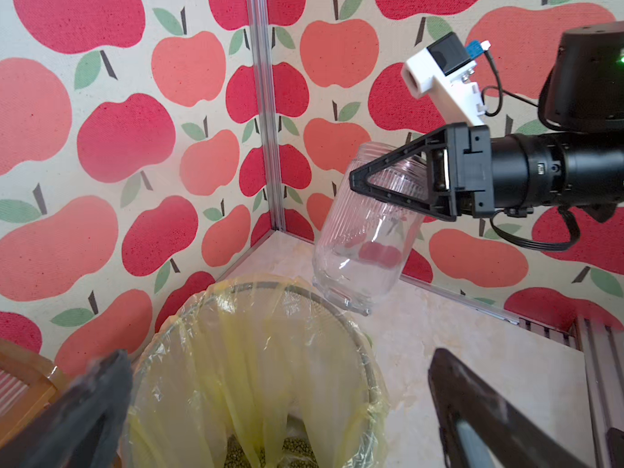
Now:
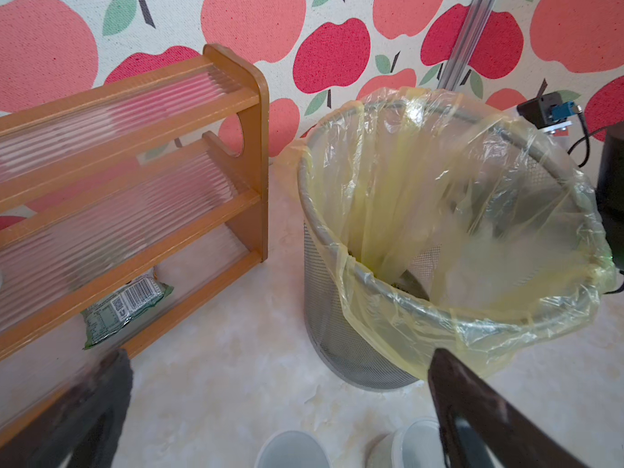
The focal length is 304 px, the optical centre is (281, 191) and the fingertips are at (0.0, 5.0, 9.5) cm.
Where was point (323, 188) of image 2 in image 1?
[166, 428]
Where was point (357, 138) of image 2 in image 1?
[184, 350]
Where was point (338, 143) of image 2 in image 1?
[166, 370]
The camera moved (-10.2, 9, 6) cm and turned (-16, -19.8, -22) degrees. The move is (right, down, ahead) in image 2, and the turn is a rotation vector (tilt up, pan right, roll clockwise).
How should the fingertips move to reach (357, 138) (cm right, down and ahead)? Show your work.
In image 1: (184, 350)
Lens distortion: small
Without the rotation = (184, 350) rotated by (16, 19.8, 22) degrees = (264, 227)
Parallax in x = 264 - 357 = -93 px
Pixels from centre = 264 - 281 = -17 px
Depth = (focal length × move right - pixels from centre × move ahead) / parallax = (304 × (-10.2) - (-17) × 6) / (-93) = (-3100.8 - (-102)) / (-93) = -2998.8 / (-93) = 32.2 cm
Right of the camera ≈ 8.1 cm
Down from the camera ≈ -5.2 cm
From the fingertips = (right, down, depth) - fingertips = (8.1, -5.2, 32.2) - (0.0, 5.0, 9.5) = (8.1, -10.2, 22.7) cm
Between the fingers? no
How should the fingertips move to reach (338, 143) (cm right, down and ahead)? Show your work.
In image 1: (166, 370)
Lens distortion: small
Without the rotation = (166, 370) rotated by (16, 19.8, 22) degrees = (246, 234)
Parallax in x = 246 - 338 = -92 px
Pixels from centre = 246 - 281 = -35 px
Depth = (focal length × move right - pixels from centre × move ahead) / parallax = (304 × (-10.2) - (-35) × 6) / (-92) = (-3100.8 - (-210)) / (-92) = -2890.8 / (-92) = 31.4 cm
Right of the camera ≈ 5.9 cm
Down from the camera ≈ -4.6 cm
From the fingertips = (right, down, depth) - fingertips = (5.9, -4.6, 31.4) - (0.0, 5.0, 9.5) = (5.9, -9.6, 21.9) cm
Between the fingers? no
